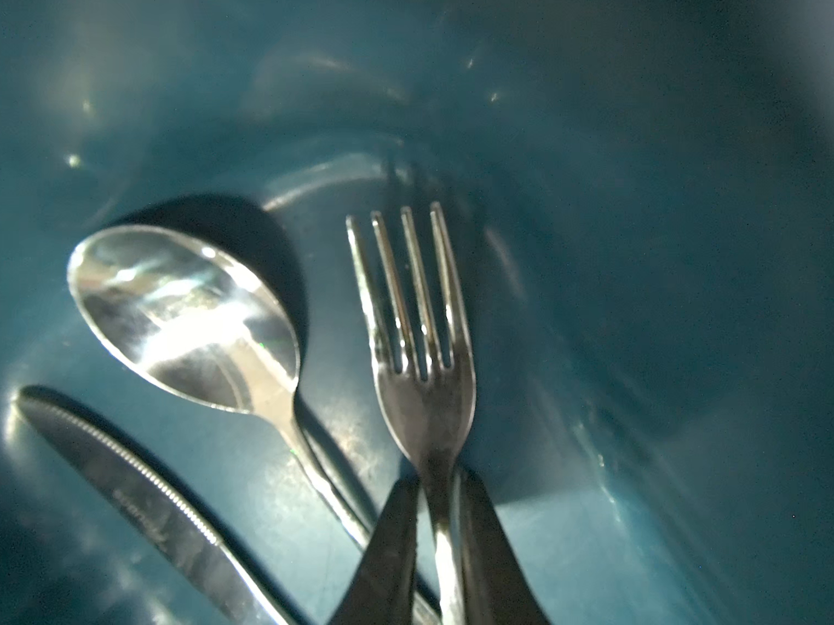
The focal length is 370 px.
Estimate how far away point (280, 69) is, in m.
0.07
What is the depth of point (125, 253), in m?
0.07
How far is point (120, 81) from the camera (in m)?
0.06
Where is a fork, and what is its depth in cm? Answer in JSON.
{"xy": [426, 388], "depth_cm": 8.2}
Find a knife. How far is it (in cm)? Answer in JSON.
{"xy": [153, 505], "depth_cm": 10.0}
